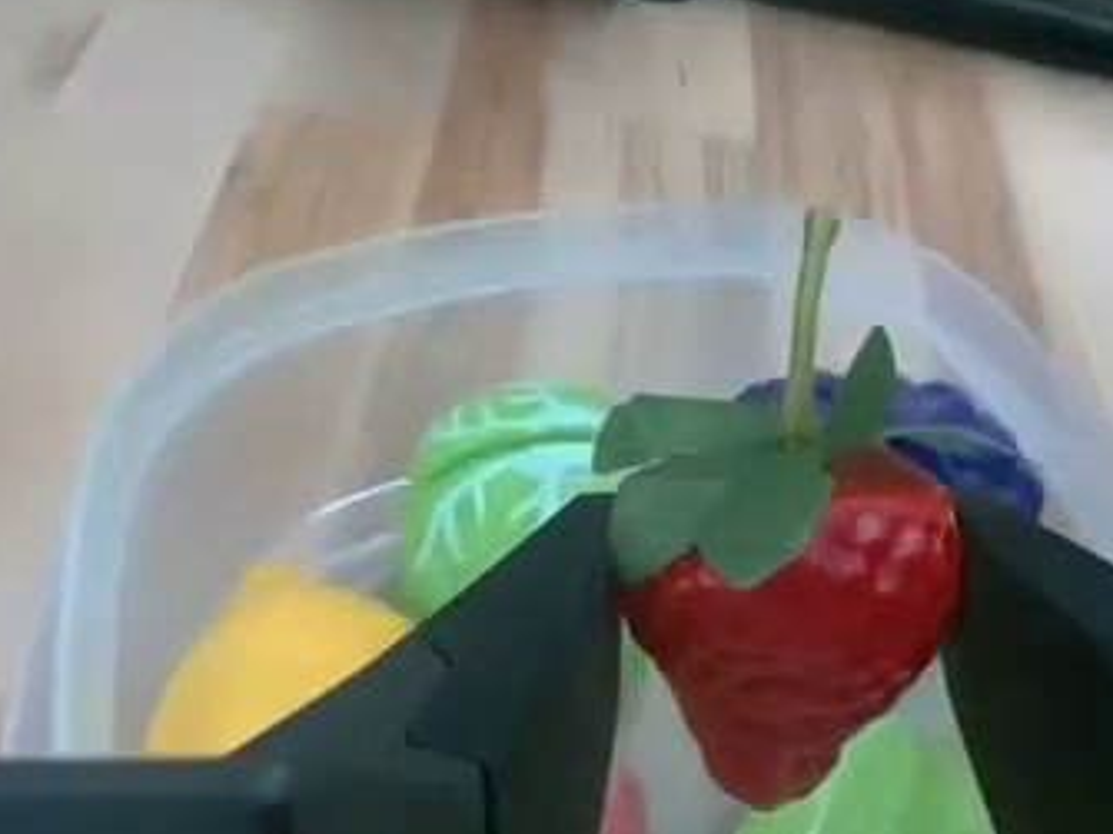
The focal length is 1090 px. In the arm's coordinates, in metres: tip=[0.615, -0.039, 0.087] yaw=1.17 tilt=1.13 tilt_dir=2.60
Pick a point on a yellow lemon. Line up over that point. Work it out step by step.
Yellow lemon: pixel (307, 632)
Spot straight below the gripper: (780, 528)
Gap right in the picture ≈ -0.047 m
Gap up in the picture ≈ 0.007 m (as if seen from straight overhead; perspective puts the point's pixel below the landing spot)
Picture right, in the arm's axes = (cos(yaw), sin(yaw)) = (cos(1.17), sin(1.17)) = (0.390, 0.921)
Picture up, in the arm's axes = (-sin(yaw), cos(yaw)) = (-0.921, 0.390)
Move = gap right × picture right + gap up × picture up = -0.047 × (0.390, 0.921) + 0.007 × (-0.921, 0.390) = (-0.025, -0.041) m
Target = tip + move = (0.615, -0.039) + (-0.025, -0.041) = (0.590, -0.080) m
Length of the move = √((-0.025)² + (-0.041)²) = 0.048 m
Lined up to begin with (within 0.02 m)? 0.048 ≥ 0.02, so no
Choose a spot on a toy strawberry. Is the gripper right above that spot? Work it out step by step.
Toy strawberry: pixel (785, 533)
Spot straight below the gripper: (780, 528)
Gap right in the picture ≈ -0.006 m
Gap up in the picture ≈ -0.011 m
Picture right, in the arm's axes = (cos(yaw), sin(yaw)) = (cos(1.17), sin(1.17)) = (0.390, 0.921)
Picture up, in the arm's axes = (-sin(yaw), cos(yaw)) = (-0.921, 0.390)
Move = gap right × picture right + gap up × picture up = -0.006 × (0.390, 0.921) + (-0.011) × (-0.921, 0.390) = (0.008, -0.010) m
Target = tip + move = (0.615, -0.039) + (0.008, -0.010) = (0.623, -0.049) m
Length of the move = √(0.008² + (-0.010)²) = 0.013 m
Lined up (within 0.02 m)? 0.013 < 0.02, so yes
